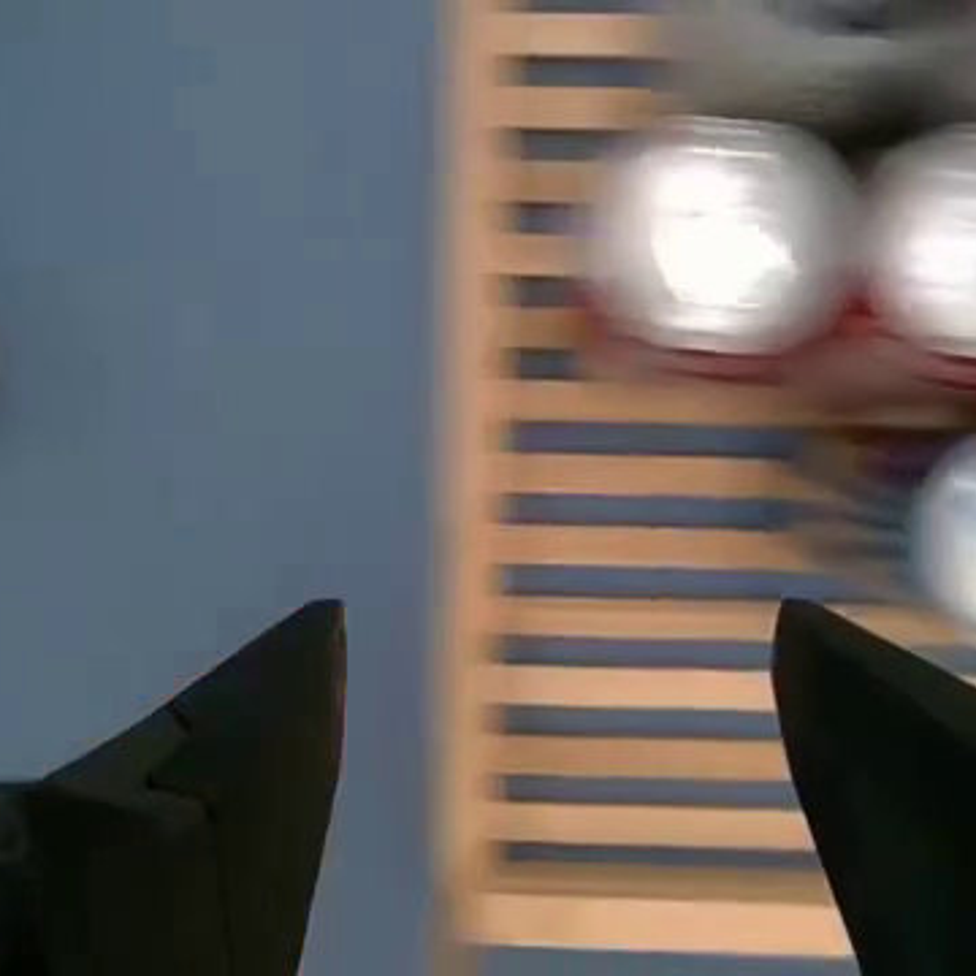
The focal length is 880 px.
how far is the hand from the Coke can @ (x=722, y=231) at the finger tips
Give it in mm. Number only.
131

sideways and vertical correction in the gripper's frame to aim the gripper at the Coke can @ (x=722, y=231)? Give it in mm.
44 right; 41 up

